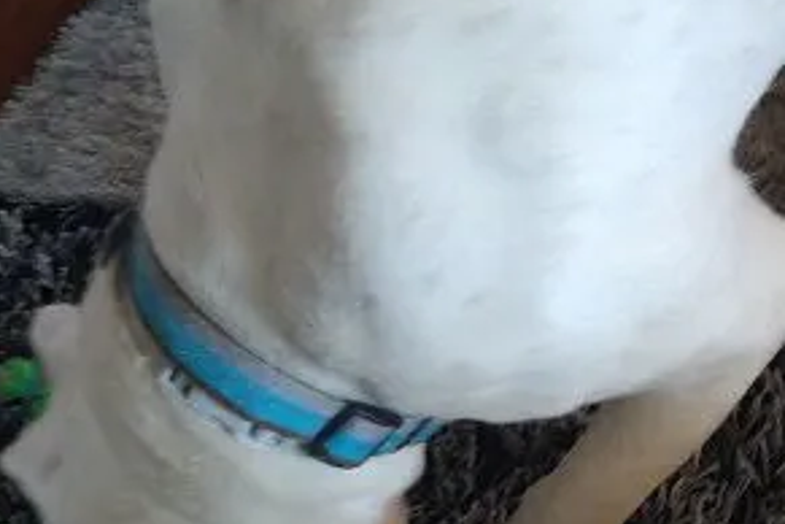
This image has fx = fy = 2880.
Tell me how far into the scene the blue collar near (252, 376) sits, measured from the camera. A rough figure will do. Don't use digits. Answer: One hundred twenty-two centimetres
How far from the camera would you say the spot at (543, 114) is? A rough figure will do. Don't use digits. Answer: One hundred sixteen centimetres
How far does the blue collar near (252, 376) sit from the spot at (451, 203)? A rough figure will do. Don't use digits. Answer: Twelve centimetres
